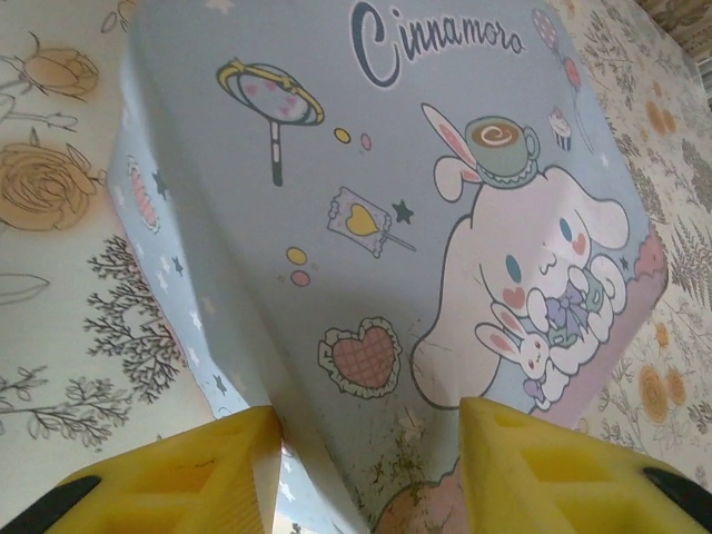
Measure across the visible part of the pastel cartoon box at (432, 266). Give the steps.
Real size ≈ 18.6 cm
Opposite edges: (142, 266), (665, 266)
Size in pixels = 665 − 142 = 523 px
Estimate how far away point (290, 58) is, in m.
0.10
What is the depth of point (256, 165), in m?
0.09
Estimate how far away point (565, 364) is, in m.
0.12
